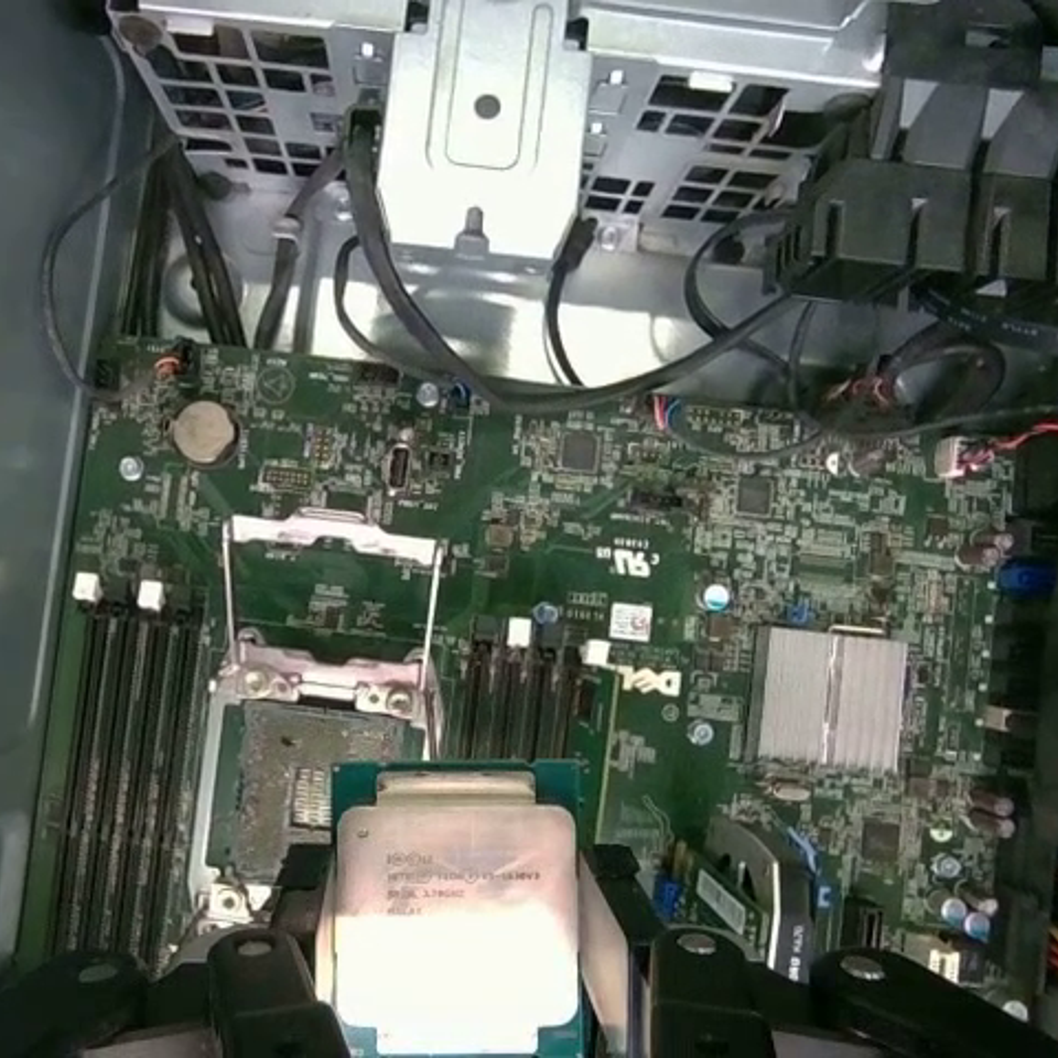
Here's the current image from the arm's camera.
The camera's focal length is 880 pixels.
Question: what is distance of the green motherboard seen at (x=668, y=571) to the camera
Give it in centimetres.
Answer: 28.5 centimetres

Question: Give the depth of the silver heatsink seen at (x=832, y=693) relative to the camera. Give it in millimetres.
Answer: 272 millimetres

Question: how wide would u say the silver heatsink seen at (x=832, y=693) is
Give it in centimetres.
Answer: 4.7 centimetres

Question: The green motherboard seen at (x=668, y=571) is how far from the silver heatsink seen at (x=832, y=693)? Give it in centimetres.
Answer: 6.2 centimetres

